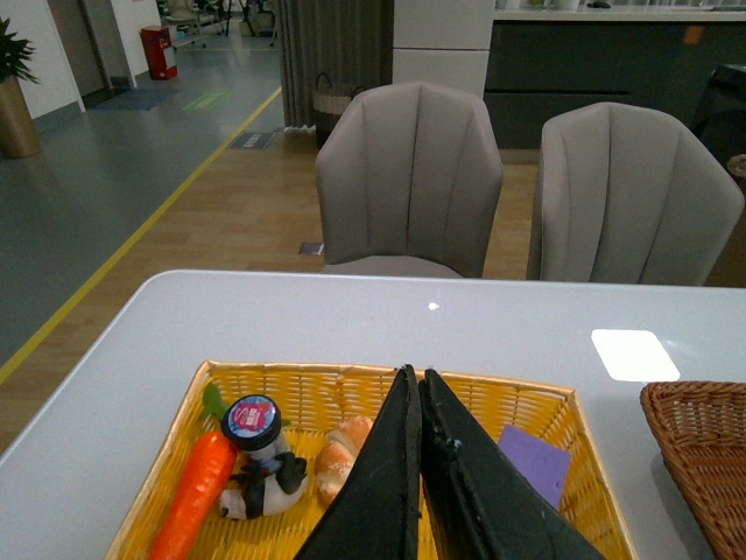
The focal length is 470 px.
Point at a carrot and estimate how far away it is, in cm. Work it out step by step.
Position in the image: (211, 461)
Opposite edges: (177, 492), (210, 506)
Size in the image = sqrt((210 - 177)^2 + (506 - 492)^2) = 36 px
Actual size ≈ 2.9 cm
Depth = focal length * actual size / size in the image = 470 * 2.9 / 36 = 37.9 cm
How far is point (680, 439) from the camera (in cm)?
46.1
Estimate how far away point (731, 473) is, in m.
0.44
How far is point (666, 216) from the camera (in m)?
0.95
